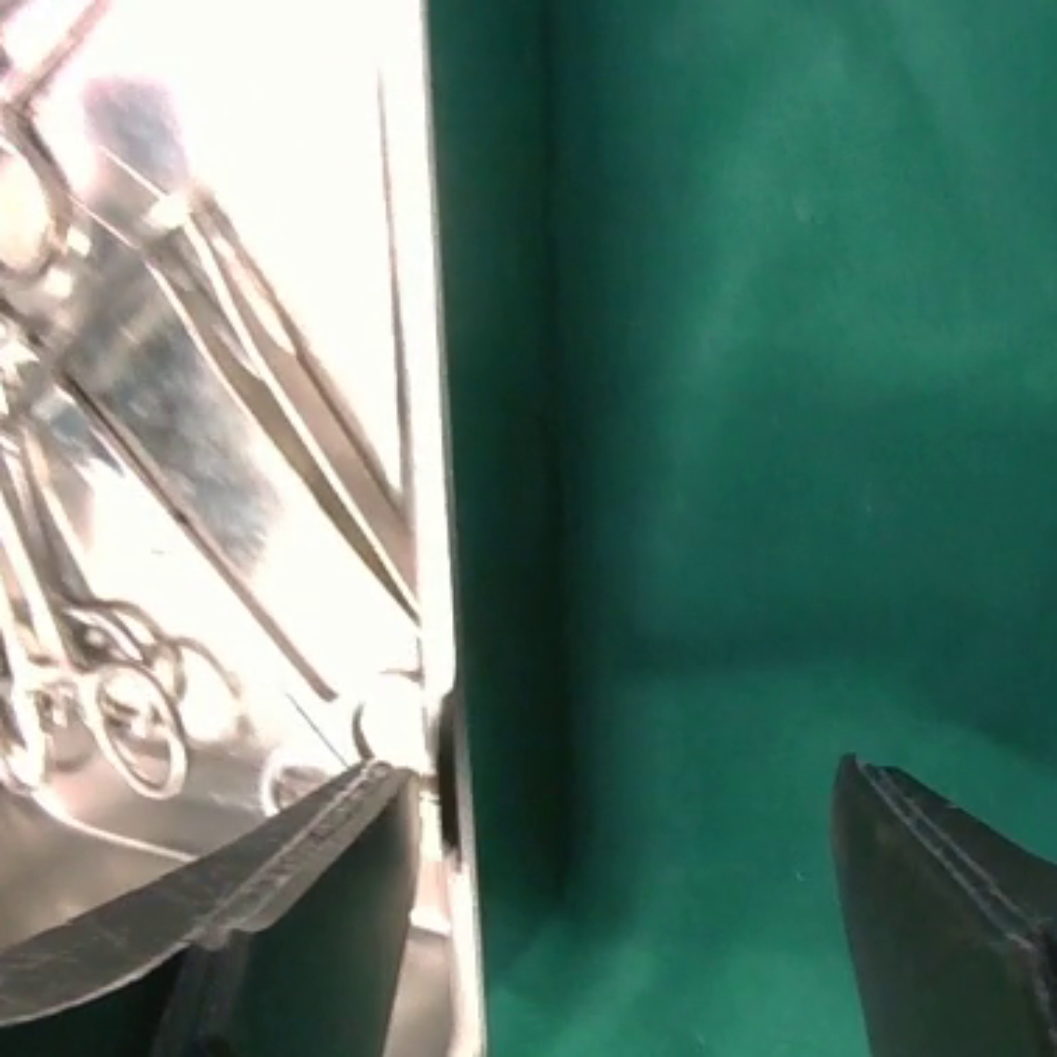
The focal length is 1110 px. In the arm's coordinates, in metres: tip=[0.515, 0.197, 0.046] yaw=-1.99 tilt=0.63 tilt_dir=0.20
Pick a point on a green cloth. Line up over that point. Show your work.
Green cloth: at (988, 370)
Going straight down, the gripper lands at: (680, 691)
Gap right in the picture ≈ 0.041 m
Gap up in the picture ≈ 0.052 m
Picture right, in the arm's axes = (cos(yaw), sin(yaw)) = (cos(-1.99), sin(-1.99)) = (-0.407, -0.913)
Picture up, in the arm's axes = (-sin(yaw), cos(yaw)) = (0.913, -0.407)
Move = gap right · picture right + gap up · picture up = 0.041 · (-0.407, -0.913) + 0.052 · (0.913, -0.407) = (0.031, -0.059) m
New position = tip + move = (0.515, 0.197) + (0.031, -0.059) = (0.546, 0.138) m
Length of the move = √(0.031² + (-0.059)²) = 0.067 m
Lined up before the move (within 0.02 m)? 0.067 ≥ 0.02, so no
